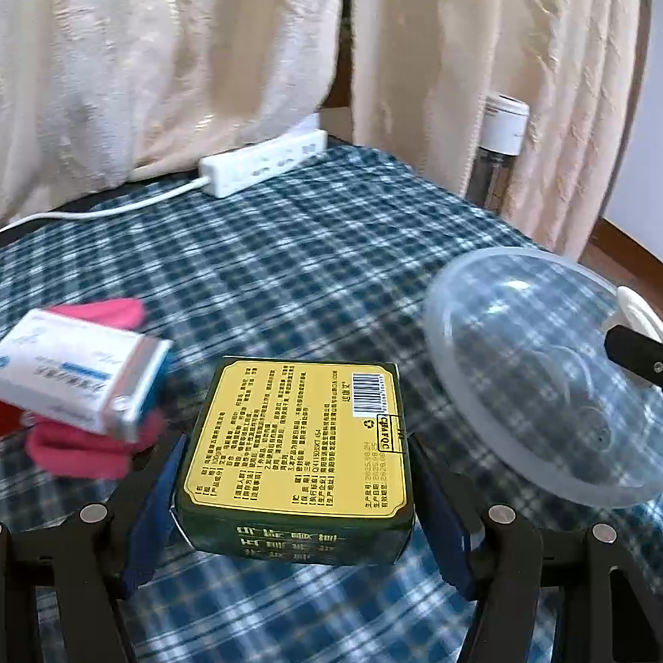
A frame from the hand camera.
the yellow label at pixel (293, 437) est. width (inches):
2.3
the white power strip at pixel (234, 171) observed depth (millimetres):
397
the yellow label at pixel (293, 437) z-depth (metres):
0.107
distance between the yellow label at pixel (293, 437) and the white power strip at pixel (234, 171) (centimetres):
36.6
